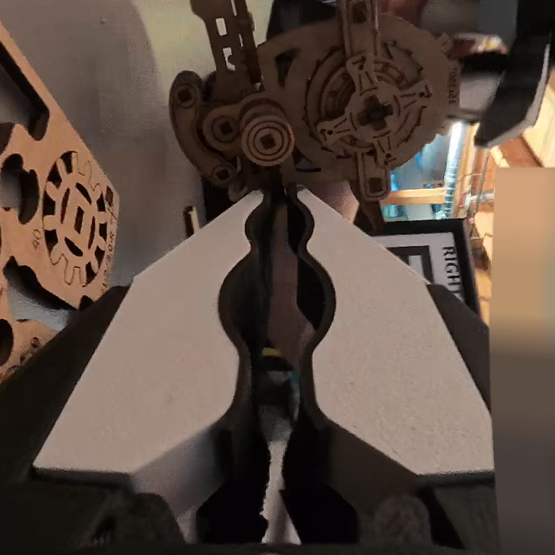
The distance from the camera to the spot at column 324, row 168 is 139 mm.
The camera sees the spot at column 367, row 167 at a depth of 136 mm.
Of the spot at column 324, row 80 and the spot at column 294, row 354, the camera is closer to the spot at column 324, row 80.
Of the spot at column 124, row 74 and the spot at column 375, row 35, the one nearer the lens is the spot at column 375, row 35.
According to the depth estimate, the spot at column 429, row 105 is 126 mm from the camera.
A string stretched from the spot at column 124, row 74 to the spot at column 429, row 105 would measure 90 mm.
